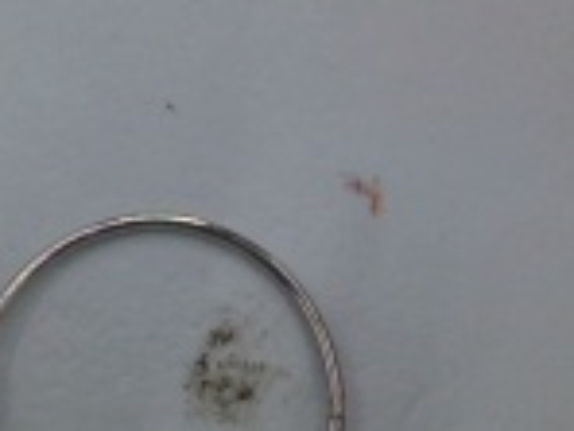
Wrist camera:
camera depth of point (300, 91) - 0.22 metres
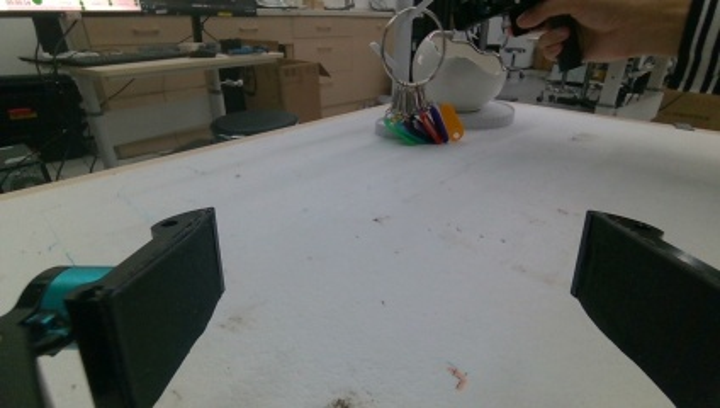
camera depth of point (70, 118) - 1.99 metres
